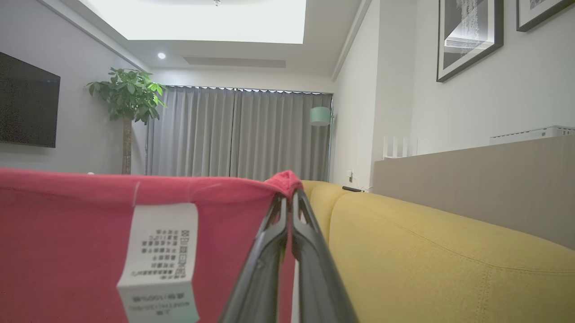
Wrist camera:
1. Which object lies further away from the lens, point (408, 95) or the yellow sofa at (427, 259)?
Point (408, 95).
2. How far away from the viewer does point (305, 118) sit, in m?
About 3.533 meters.
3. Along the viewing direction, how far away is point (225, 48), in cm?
About 291.1 centimeters.
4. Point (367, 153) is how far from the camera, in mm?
About 1680 millimeters.
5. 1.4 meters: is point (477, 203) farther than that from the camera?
No.
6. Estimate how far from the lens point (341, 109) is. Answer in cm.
About 284.4 centimeters.
